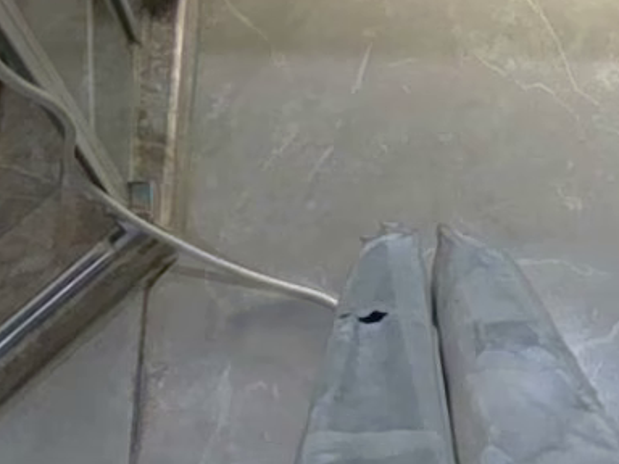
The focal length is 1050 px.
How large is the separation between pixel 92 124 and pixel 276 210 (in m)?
0.147

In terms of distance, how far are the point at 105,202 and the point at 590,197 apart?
32.4 cm

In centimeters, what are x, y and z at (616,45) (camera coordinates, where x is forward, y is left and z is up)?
(75.5, -21.7, 13.0)

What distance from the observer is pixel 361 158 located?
0.728 m

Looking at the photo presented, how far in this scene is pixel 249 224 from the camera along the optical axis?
0.714 metres

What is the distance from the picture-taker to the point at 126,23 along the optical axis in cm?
69.5

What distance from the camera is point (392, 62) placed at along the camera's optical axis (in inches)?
29.60

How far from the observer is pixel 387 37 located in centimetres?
75.8

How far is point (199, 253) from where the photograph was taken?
2.242 ft

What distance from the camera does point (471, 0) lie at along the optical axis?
767mm

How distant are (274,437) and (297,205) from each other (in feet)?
0.519

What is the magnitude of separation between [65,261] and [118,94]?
0.114 m

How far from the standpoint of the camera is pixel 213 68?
75.0cm

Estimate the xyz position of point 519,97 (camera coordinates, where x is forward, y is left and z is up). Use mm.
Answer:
(743, -146, 92)

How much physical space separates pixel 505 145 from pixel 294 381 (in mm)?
219

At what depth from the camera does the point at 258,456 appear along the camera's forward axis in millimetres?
659

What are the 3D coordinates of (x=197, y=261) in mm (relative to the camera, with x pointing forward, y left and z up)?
(704, 75, -22)
